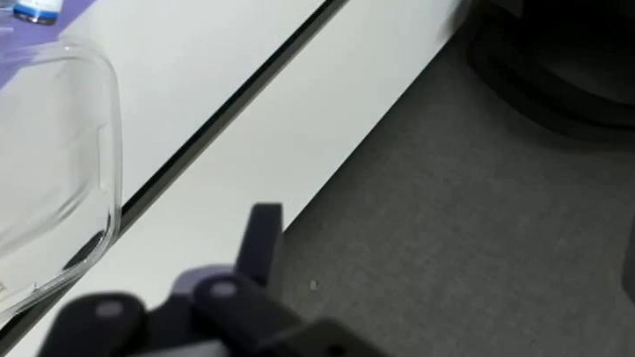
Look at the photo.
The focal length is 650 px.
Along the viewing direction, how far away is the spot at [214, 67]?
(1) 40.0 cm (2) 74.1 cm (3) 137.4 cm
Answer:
1
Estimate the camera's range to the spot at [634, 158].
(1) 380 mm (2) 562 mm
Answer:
2
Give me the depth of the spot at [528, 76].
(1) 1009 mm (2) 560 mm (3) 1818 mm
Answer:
2
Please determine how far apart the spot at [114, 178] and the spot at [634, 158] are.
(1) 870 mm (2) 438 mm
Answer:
2
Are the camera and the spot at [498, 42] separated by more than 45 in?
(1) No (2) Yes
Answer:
1
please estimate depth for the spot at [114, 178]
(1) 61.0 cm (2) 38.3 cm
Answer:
2
